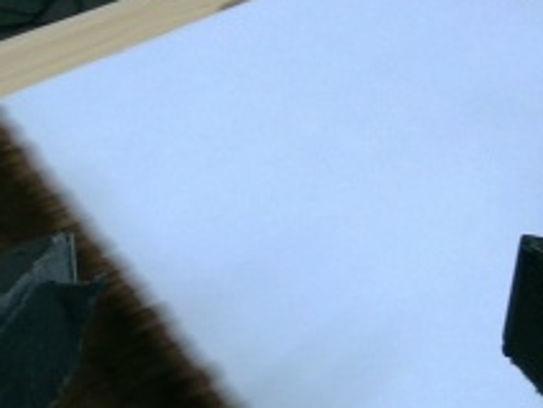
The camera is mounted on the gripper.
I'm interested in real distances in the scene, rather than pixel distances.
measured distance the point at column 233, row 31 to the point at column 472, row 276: 29 cm.
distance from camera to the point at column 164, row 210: 34 cm.
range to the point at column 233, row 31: 49 cm.
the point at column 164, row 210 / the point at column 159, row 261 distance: 4 cm.
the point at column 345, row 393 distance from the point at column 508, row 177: 21 cm.
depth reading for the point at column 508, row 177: 39 cm.
